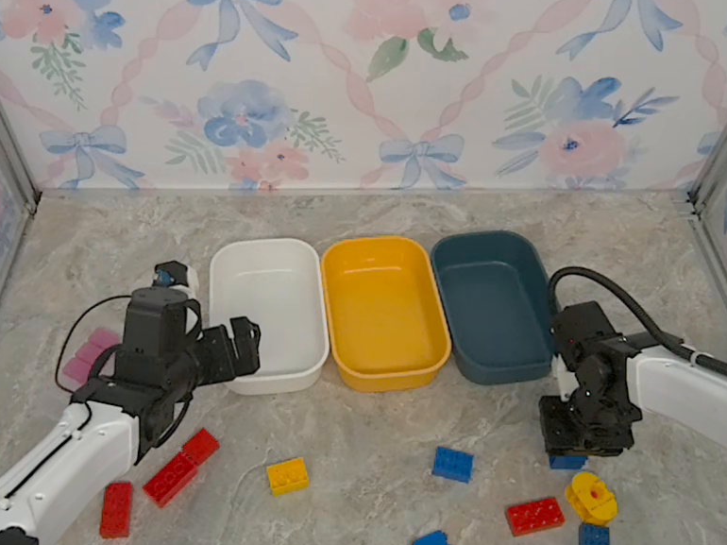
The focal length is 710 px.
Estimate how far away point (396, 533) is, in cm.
86.7
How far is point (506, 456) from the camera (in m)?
0.934
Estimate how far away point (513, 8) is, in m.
1.003
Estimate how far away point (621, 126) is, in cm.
117.0
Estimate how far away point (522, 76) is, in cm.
108.8
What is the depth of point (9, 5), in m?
0.990
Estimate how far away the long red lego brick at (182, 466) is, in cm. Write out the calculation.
Actual size ≈ 11.3 cm
Edges: (150, 498), (214, 434)
Size in pixels = sqrt((214 - 150)^2 + (498 - 434)^2) = 91 px
Depth = focal length * actual size / size in pixels = 710 * 11.3 / 91 = 88.2 cm
